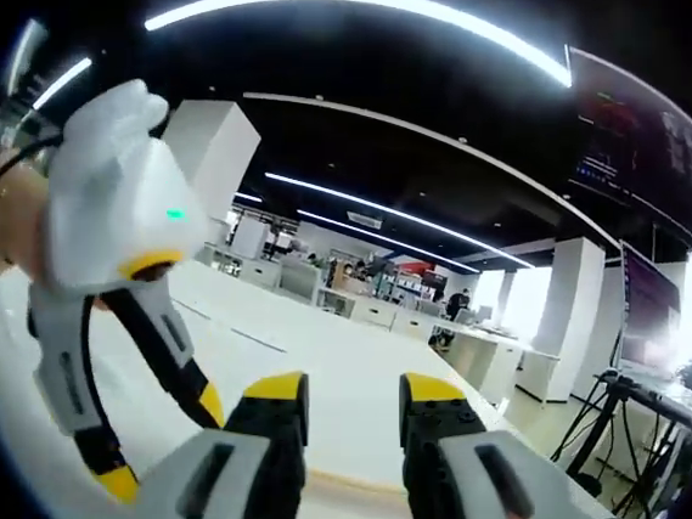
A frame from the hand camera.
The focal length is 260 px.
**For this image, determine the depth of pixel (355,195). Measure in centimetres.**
456 centimetres.

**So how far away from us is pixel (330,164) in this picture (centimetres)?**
406 centimetres.

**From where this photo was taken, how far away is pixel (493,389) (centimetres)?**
225 centimetres.

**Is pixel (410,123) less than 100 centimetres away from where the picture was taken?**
Nope.

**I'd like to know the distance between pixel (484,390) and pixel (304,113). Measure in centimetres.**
399 centimetres.

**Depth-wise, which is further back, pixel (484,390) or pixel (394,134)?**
Pixel (394,134).

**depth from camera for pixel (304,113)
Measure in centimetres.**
291 centimetres.

